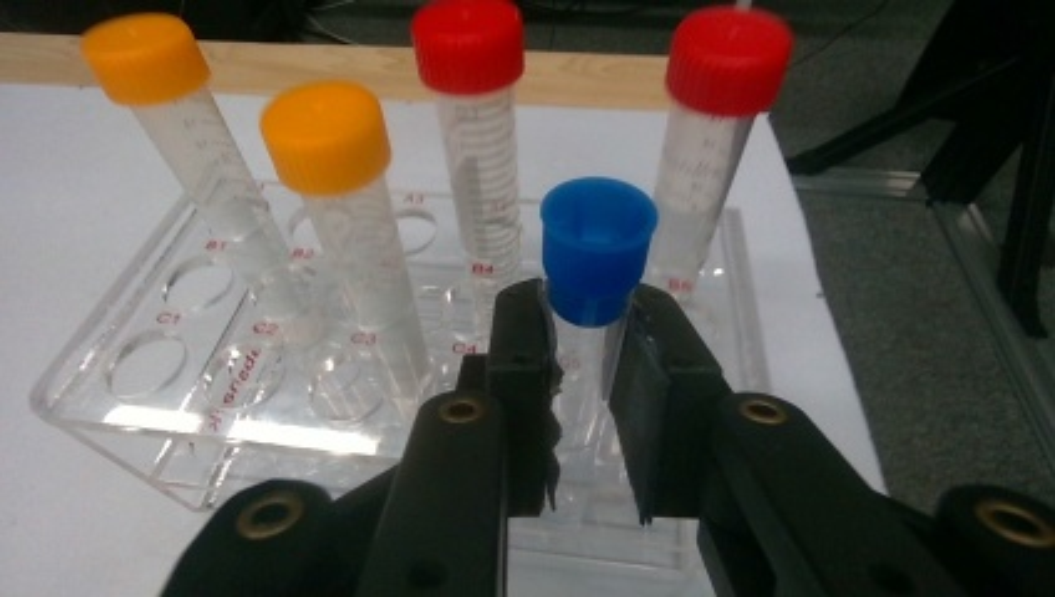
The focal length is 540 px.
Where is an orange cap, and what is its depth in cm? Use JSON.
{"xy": [140, 50], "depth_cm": 10.8}
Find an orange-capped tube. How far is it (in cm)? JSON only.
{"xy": [324, 130], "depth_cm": 8.8}
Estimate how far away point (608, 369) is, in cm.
8.8
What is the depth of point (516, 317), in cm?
8.4
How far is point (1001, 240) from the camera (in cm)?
106.8
